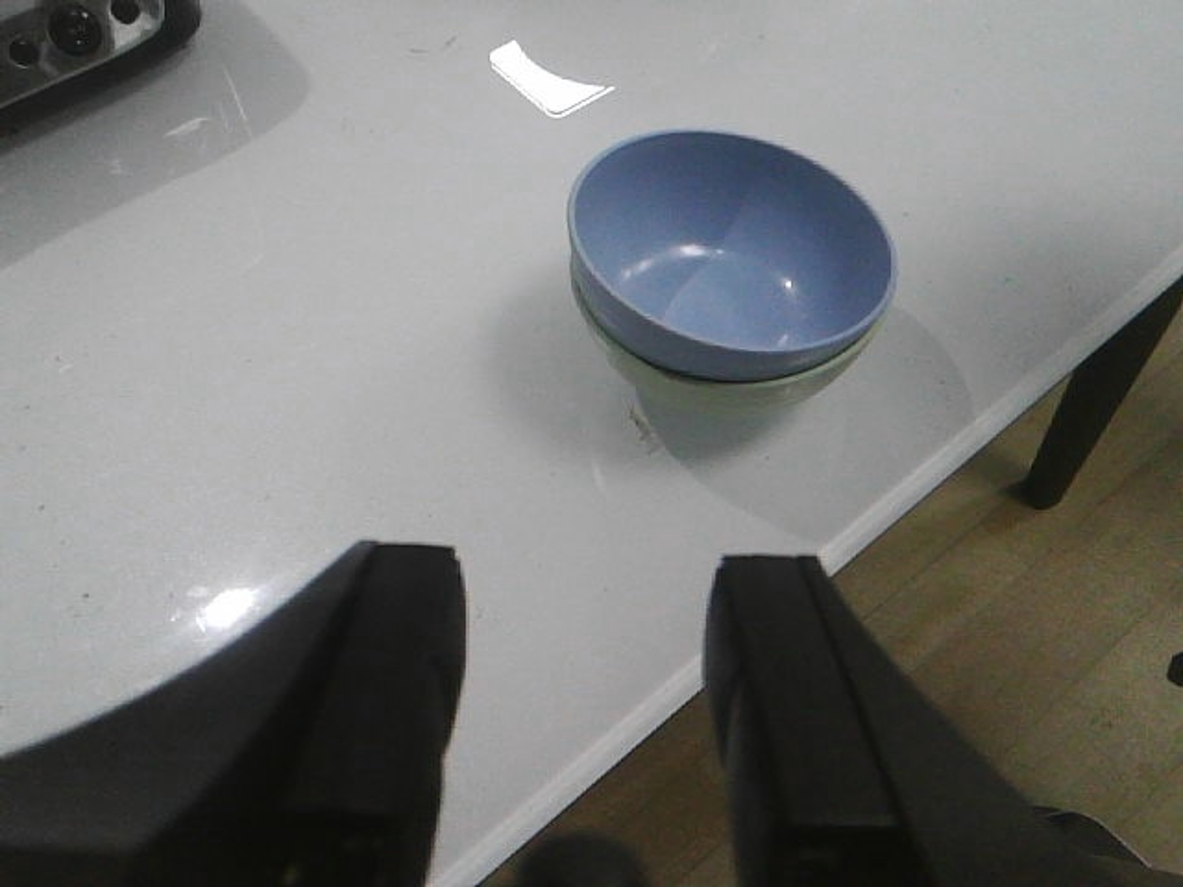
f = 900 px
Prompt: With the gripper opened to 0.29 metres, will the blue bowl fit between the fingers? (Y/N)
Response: Y

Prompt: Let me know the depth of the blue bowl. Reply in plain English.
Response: Somewhere near 0.429 metres.

